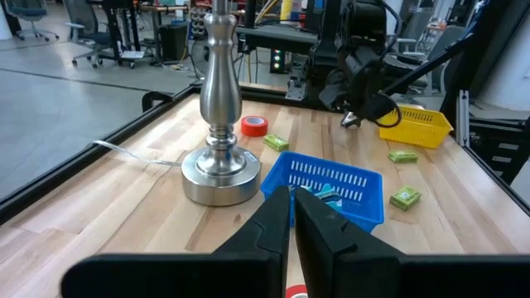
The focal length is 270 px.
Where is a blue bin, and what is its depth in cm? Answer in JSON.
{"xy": [299, 170], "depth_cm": 43.4}
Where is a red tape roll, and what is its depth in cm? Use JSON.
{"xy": [254, 124], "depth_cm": 60.2}
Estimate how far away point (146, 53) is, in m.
4.050
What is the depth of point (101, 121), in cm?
227.8
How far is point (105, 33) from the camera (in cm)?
351.6
